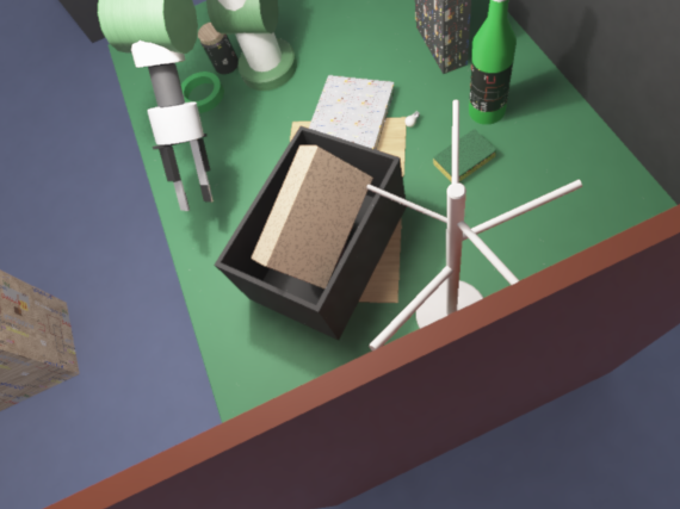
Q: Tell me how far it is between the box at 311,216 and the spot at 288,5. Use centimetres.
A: 79.4
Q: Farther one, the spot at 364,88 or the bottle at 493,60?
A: spot at 364,88
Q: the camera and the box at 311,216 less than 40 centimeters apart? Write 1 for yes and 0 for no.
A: 0
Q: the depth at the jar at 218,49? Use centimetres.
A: 119.6
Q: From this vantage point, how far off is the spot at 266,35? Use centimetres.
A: 112.9
